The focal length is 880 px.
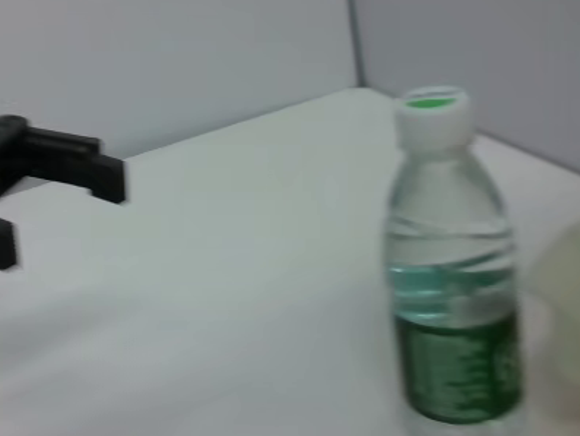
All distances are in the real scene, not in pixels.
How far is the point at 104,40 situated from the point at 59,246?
224mm

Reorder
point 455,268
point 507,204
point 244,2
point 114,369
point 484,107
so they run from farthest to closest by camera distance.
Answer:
point 244,2 → point 484,107 → point 507,204 → point 114,369 → point 455,268

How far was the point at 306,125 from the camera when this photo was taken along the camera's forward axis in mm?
870

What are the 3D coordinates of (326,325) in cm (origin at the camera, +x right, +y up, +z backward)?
(2.3, -6.7, -55.1)

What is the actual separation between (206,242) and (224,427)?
0.729 feet

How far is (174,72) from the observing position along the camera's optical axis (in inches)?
34.08

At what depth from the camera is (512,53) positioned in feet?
2.31

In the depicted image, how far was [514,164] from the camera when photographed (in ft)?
2.37

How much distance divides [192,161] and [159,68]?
0.10 metres

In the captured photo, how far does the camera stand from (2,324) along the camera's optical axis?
610 millimetres

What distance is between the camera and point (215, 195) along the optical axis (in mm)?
751

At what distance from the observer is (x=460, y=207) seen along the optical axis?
0.38 meters

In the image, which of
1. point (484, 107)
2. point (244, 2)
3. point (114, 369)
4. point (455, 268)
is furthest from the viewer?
point (244, 2)

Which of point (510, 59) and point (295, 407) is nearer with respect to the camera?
point (295, 407)

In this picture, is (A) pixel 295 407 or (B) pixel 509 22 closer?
(A) pixel 295 407

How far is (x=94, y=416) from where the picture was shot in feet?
1.65

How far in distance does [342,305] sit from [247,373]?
8.6cm

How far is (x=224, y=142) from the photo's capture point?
2.826 feet

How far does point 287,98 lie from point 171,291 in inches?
14.36

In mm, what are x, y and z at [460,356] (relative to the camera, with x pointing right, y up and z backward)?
(76, -61, -395)

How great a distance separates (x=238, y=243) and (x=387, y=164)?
16.6 cm

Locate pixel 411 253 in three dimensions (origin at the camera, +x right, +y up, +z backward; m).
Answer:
(0.053, -0.016, -0.386)

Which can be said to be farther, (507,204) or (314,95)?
(314,95)
